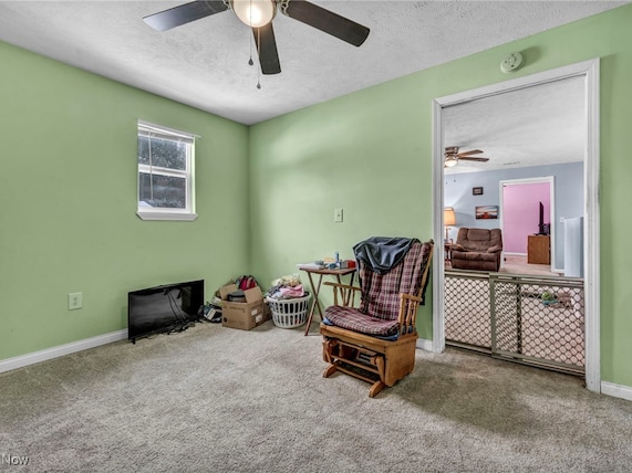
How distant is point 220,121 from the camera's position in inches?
145

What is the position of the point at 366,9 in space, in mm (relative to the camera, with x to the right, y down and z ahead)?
(312, -1390, 1872)

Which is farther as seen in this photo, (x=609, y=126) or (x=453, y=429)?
(x=609, y=126)

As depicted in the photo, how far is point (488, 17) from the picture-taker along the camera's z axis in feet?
6.32

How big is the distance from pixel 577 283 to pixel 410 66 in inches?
81.0

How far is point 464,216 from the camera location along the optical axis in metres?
7.78

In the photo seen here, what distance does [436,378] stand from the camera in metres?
2.07

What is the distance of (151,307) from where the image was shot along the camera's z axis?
2.96 m

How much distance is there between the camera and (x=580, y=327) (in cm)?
227

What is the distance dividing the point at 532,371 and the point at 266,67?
2.77 meters

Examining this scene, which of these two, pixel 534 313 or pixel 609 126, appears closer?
pixel 609 126

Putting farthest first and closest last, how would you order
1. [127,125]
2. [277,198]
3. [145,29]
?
[277,198] → [127,125] → [145,29]

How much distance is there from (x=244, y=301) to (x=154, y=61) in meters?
2.27

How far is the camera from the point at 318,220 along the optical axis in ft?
10.9

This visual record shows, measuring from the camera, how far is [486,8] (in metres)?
1.85

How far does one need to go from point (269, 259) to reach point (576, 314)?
307 cm

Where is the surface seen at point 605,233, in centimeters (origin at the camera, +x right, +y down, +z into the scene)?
(179, -2, 187)

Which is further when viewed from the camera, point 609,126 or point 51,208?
point 51,208

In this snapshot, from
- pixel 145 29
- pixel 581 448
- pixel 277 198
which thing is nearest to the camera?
pixel 581 448

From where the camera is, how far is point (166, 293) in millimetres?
3086

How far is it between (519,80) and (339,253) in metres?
2.01

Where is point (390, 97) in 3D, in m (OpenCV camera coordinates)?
(0.67, -1.25, 2.75)

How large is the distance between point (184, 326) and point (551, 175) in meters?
7.47
